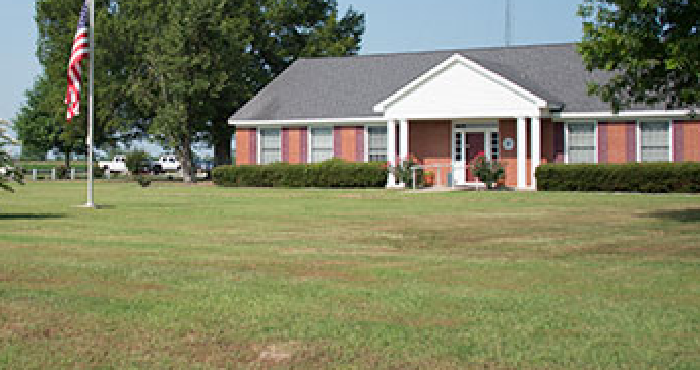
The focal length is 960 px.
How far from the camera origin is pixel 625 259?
1173 centimetres

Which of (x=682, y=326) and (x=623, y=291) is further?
(x=623, y=291)

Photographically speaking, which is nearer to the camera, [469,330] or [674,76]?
[469,330]

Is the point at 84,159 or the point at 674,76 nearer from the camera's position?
the point at 674,76

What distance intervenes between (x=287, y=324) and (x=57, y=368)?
1.81 metres

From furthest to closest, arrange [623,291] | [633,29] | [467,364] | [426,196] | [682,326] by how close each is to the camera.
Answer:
[426,196] → [633,29] → [623,291] → [682,326] → [467,364]

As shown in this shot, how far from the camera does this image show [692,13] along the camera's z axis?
15876 mm

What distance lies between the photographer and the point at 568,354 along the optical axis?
656 centimetres

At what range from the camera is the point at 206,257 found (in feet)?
36.3

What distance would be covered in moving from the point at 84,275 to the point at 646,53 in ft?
35.2

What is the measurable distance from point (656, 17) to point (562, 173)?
55.4 ft

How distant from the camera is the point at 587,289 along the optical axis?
30.1 feet

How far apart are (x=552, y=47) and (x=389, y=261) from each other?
31.0 meters

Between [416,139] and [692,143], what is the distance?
9710 millimetres

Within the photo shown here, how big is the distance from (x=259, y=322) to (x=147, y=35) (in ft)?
136

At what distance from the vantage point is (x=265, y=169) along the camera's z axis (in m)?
38.7

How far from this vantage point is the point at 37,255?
10.9 m

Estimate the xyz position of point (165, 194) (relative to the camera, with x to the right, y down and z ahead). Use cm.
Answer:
(-599, 31, 3082)

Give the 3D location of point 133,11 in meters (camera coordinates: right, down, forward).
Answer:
(-11.47, -9.23, 49.51)

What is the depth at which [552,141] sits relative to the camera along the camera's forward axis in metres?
36.3

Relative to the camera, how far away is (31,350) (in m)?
6.41

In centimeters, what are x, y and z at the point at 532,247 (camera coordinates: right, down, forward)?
(233, 79, 1302)

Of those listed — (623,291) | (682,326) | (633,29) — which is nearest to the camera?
(682,326)
